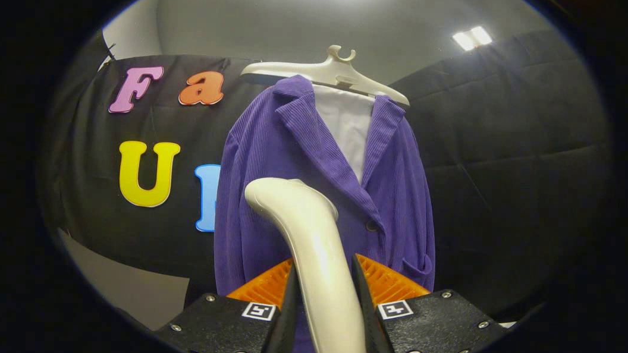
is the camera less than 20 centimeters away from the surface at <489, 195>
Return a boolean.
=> False
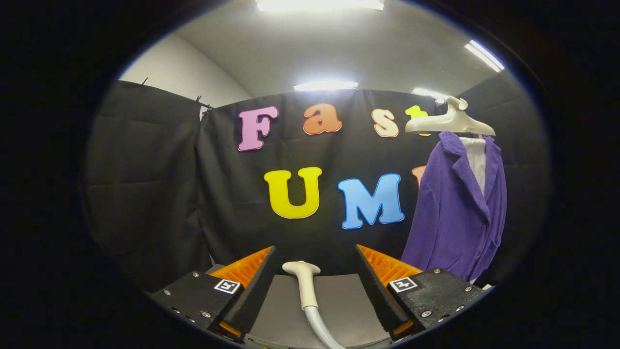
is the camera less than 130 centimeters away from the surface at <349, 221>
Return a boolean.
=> True
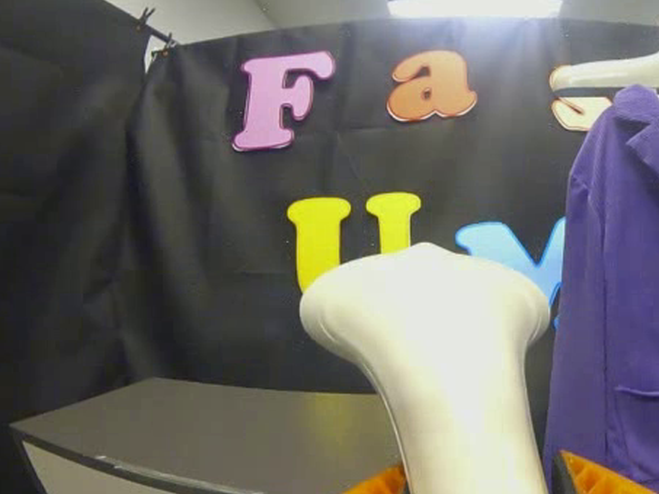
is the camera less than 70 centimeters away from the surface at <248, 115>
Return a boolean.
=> False
